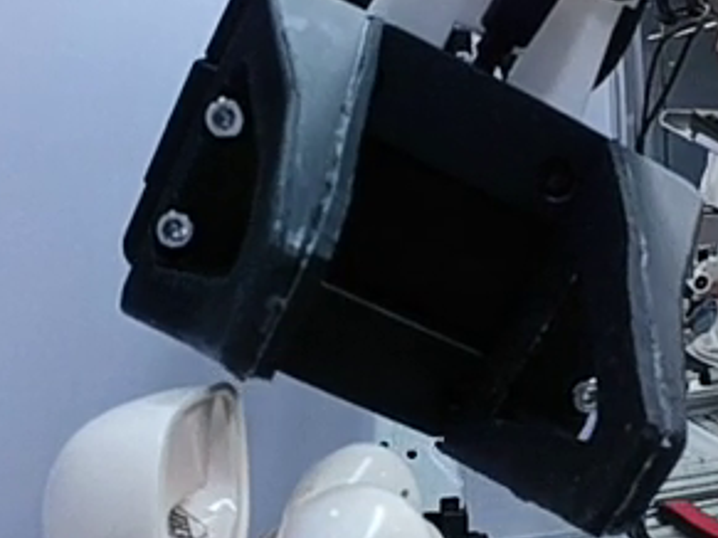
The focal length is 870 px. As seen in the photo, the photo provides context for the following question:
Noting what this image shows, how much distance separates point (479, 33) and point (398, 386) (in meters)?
0.07

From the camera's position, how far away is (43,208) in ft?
2.36

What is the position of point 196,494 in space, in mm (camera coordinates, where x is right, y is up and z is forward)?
(-19, -26, 97)

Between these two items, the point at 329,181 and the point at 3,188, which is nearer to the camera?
the point at 329,181

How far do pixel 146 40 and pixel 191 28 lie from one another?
40mm

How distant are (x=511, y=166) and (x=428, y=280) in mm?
26

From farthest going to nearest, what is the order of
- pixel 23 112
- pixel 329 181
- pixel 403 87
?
pixel 23 112, pixel 403 87, pixel 329 181

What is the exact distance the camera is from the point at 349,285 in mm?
160

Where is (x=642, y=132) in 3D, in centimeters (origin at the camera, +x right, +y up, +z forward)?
(25.9, 12.4, 76.2)

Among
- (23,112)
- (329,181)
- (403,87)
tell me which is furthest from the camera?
(23,112)

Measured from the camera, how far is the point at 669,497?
0.89m

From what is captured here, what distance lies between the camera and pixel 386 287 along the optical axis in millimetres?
160

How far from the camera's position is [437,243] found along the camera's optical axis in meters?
0.16

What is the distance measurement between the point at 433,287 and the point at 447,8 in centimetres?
5.5

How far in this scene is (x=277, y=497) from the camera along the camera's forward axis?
0.78m

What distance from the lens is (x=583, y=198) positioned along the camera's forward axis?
0.492 feet

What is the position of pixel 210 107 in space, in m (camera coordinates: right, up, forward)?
(-0.026, 0.028, 0.150)

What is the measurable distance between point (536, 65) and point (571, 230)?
3.9 centimetres

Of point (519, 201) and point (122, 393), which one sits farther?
point (122, 393)

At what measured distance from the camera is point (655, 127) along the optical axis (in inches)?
30.52

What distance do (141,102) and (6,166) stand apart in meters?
0.13

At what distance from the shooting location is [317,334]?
16.0 centimetres
